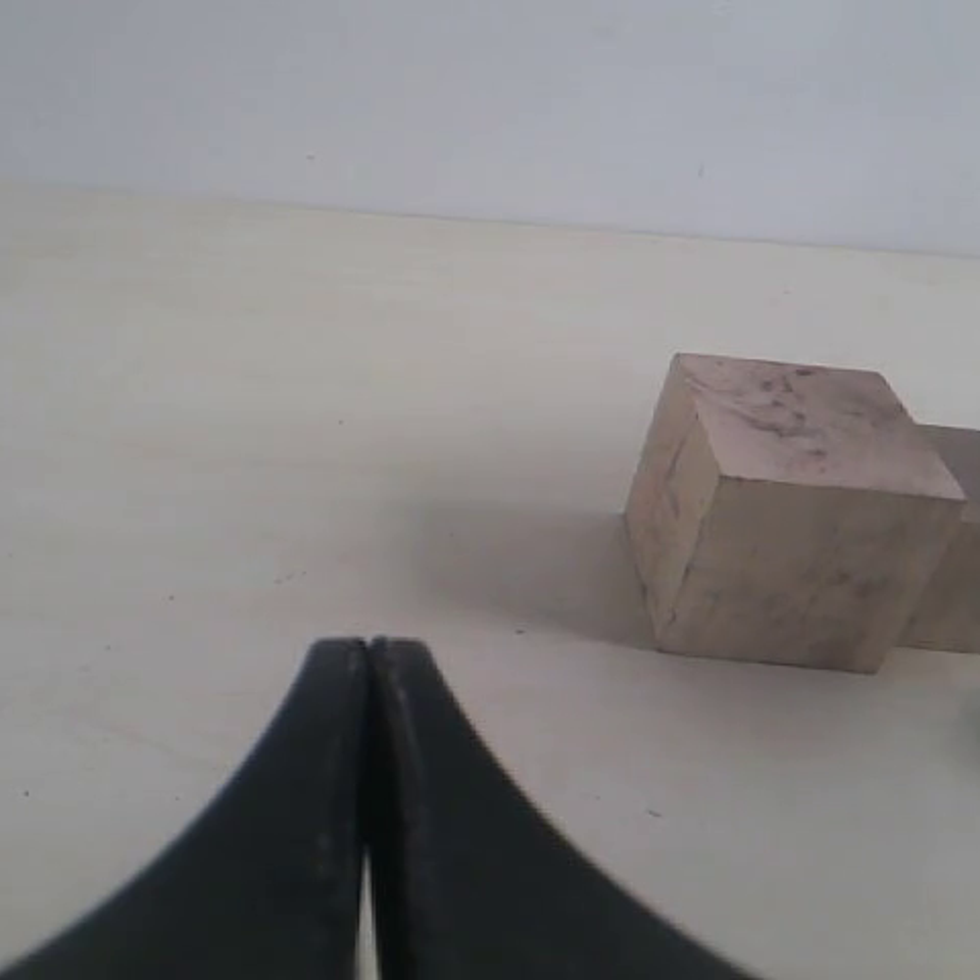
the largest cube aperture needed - 4.5 inches
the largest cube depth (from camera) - 12.4 inches
